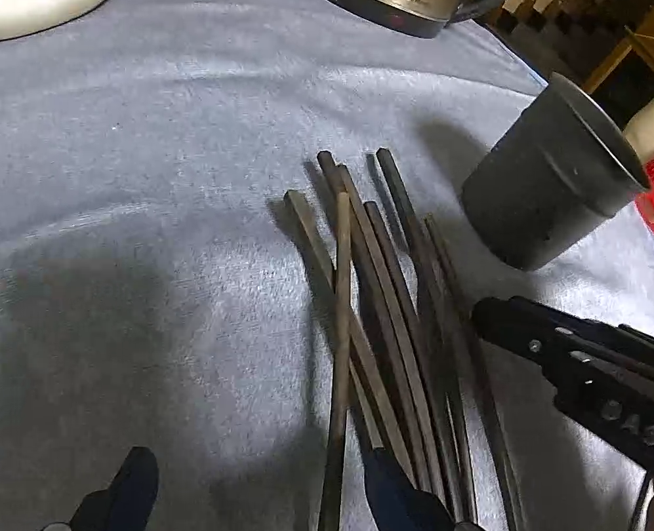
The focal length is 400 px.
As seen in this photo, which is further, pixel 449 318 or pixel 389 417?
pixel 449 318

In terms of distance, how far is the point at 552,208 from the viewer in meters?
0.191

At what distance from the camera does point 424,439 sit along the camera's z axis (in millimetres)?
153

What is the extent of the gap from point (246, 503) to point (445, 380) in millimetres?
102

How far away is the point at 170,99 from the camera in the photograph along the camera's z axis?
204 millimetres

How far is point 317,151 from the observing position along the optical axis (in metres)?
0.217

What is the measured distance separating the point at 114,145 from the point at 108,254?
6.6cm

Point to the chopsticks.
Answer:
[380,309]

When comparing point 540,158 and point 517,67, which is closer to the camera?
point 540,158

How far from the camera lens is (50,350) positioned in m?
0.119

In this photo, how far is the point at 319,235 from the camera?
0.182m

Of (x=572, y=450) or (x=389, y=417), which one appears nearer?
(x=389, y=417)

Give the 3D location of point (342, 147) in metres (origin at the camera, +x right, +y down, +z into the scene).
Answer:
(0.010, -0.068, 0.226)

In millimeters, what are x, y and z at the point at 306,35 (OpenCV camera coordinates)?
(-8, -192, 295)

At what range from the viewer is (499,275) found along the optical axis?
22.2 cm

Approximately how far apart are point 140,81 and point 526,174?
0.723 ft

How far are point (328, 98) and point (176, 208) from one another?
0.137 metres

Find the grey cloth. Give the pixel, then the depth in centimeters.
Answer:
(62, 230), 14.3 centimeters

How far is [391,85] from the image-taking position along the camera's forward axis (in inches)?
11.40
